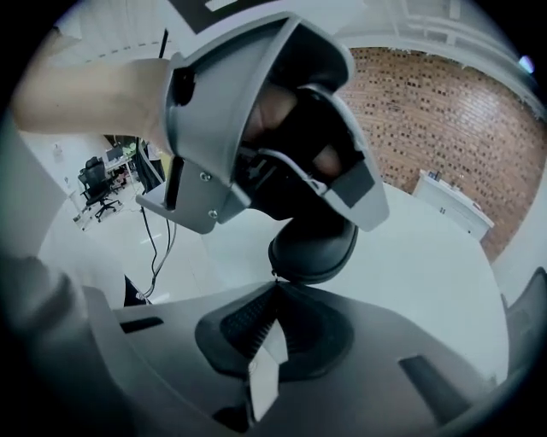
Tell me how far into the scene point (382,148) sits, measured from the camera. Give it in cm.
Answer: Point (382,148) sits about 136.9 cm away.
